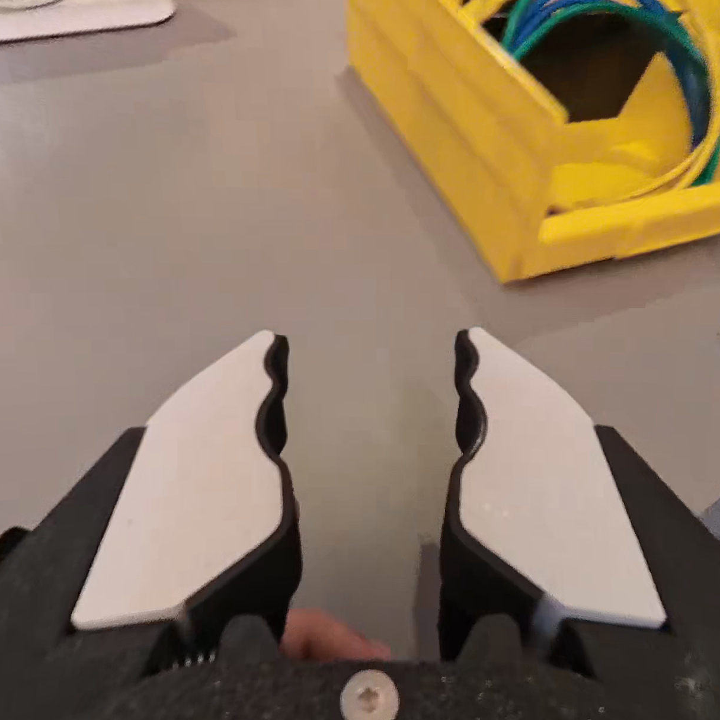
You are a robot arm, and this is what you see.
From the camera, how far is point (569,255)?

Approximately 24.8cm

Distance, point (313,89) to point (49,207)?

Approximately 21.3cm

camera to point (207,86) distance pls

Approximately 37.2cm

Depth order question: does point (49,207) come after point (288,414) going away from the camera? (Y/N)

Y

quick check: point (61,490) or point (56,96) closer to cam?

Point (61,490)

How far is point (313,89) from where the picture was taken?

Approximately 38.2cm

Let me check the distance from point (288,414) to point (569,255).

Approximately 16.6cm

